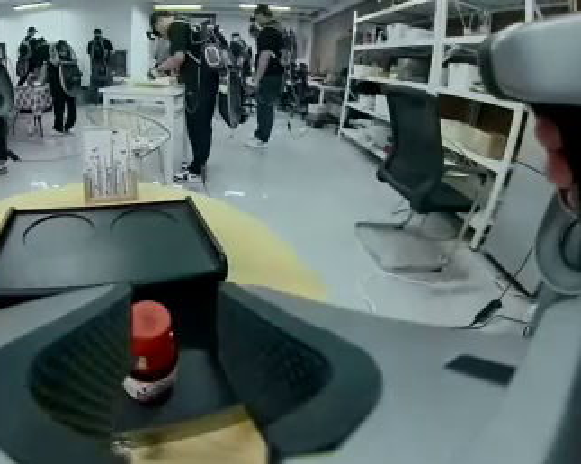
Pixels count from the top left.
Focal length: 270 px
<question>How much distance separates the camera from point x=180, y=245, in feet? Roughly is fine. Just the number.</question>
<answer>1</answer>
<question>Where along the depth axis is point x=202, y=105, counting from the camera, in feet? Roughly is fine. Just the number.</question>
<answer>6</answer>
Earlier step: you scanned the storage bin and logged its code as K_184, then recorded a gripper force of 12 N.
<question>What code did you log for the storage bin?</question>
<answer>You logged the code K_184 for the storage bin.</answer>
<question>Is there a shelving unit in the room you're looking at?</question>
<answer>Yes, there is.</answer>
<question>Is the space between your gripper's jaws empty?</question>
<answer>No, it isn't.</answer>
<question>camera to point x=175, y=87 distance pls
[feet] Roughly is fine. Just the number.</question>
<answer>6</answer>
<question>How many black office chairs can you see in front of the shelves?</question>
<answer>There is one black office chair.</answer>
<question>Need the closer of the bottle seen at x=148, y=349 and point x=319, y=227 to the camera.</question>
<answer>bottle seen at x=148, y=349</answer>
